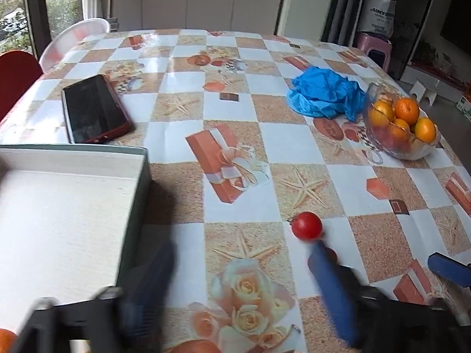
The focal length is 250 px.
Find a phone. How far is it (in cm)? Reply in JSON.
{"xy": [96, 116], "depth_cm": 24.8}
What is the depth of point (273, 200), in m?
0.215
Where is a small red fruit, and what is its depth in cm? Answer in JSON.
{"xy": [305, 224], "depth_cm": 18.3}
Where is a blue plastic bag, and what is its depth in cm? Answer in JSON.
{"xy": [320, 93], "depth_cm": 30.6}
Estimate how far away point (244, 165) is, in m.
0.237
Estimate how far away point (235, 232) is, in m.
0.189
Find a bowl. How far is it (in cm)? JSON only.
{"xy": [389, 138], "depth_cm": 26.1}
